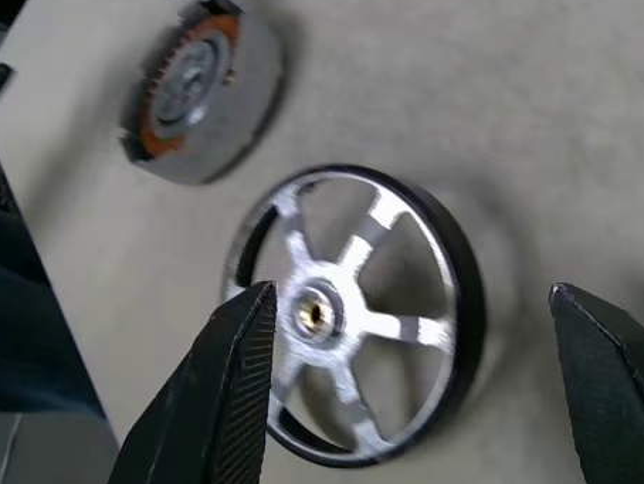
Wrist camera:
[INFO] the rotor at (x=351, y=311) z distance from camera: 14.6 cm
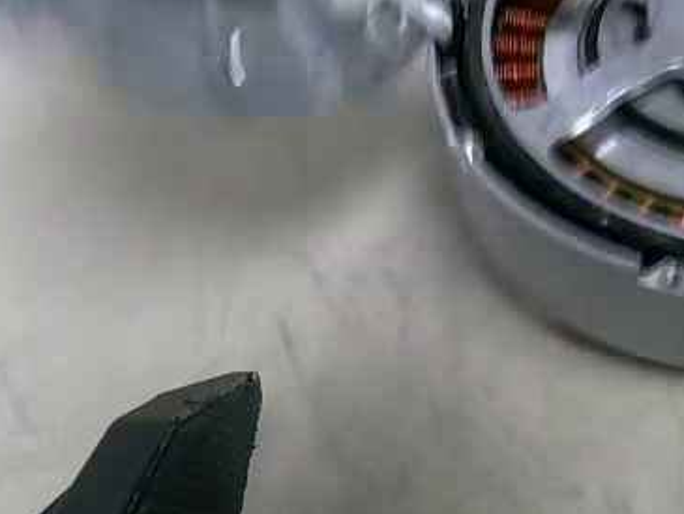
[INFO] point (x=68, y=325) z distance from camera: 12.0 cm
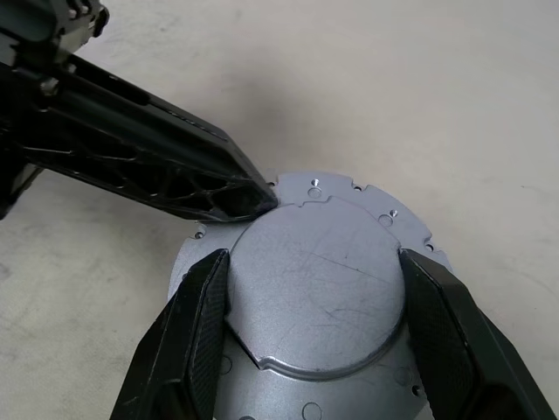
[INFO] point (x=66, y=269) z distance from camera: 12.8 cm
